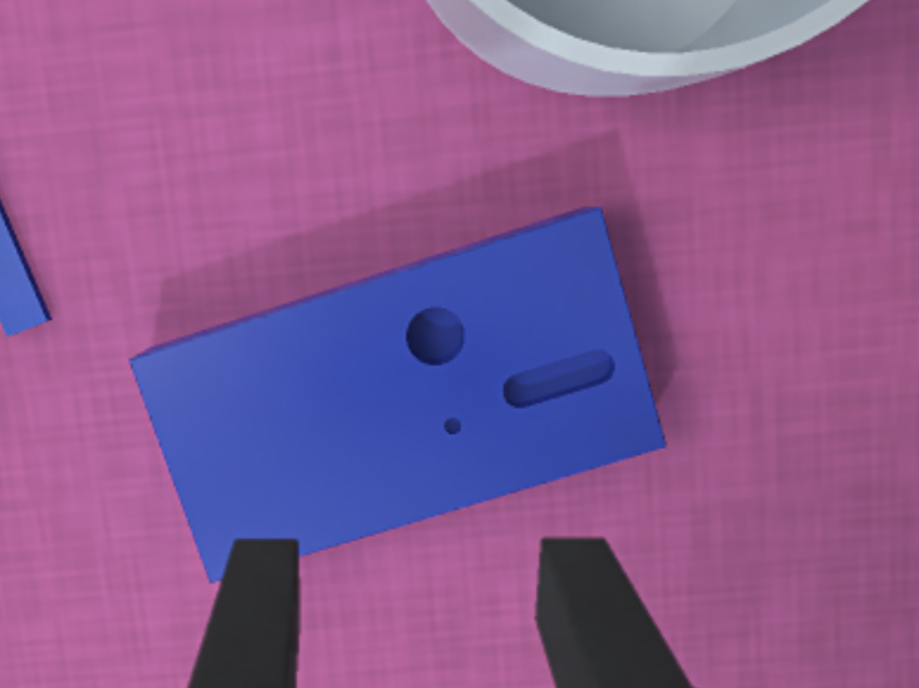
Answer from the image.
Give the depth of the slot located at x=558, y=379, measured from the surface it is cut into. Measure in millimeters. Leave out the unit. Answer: 7
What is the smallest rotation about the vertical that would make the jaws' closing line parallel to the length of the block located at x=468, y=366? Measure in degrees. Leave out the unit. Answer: 18
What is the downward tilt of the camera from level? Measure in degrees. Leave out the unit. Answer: 83
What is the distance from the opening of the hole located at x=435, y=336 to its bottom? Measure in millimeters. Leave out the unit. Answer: 12
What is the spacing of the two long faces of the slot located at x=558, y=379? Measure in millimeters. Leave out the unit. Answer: 9
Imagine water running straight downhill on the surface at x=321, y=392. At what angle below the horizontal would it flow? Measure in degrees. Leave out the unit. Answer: 0
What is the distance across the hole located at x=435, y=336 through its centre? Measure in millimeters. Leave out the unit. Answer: 14
